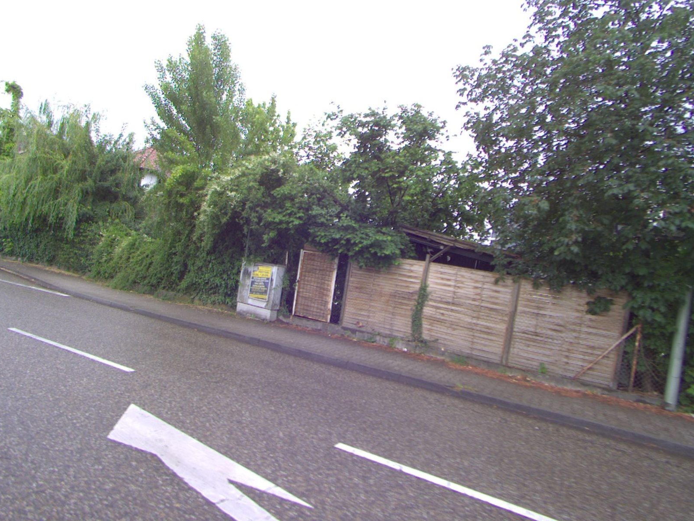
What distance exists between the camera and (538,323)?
28.1 ft

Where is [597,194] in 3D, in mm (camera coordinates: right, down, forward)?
(4975, -1258, 8834)

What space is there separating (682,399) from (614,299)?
1.82m

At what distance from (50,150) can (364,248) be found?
1603 centimetres

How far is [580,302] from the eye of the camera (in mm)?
8360

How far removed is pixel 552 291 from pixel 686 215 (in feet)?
8.24

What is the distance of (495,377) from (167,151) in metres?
10.8

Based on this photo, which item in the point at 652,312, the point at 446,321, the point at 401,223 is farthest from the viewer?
the point at 401,223

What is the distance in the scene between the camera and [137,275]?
548 inches

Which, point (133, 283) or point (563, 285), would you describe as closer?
point (563, 285)

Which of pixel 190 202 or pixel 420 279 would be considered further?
pixel 190 202

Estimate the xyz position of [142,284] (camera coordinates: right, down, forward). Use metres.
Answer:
(-6.43, 0.71, 13.07)

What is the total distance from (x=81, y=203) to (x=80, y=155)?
2.01m

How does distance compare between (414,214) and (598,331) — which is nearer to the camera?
(598,331)

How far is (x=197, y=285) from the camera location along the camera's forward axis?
40.7 feet

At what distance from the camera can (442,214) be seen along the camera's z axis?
12.6 metres

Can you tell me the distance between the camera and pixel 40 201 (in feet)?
55.4

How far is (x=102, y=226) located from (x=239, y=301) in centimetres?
912

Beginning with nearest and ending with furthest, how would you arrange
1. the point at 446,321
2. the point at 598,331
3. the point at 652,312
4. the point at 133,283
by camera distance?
the point at 652,312 → the point at 598,331 → the point at 446,321 → the point at 133,283

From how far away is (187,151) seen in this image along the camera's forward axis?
38.9 feet

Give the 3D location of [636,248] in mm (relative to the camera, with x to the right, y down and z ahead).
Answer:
(4920, -184, 7591)

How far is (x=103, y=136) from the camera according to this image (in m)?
17.6

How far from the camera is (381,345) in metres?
9.70
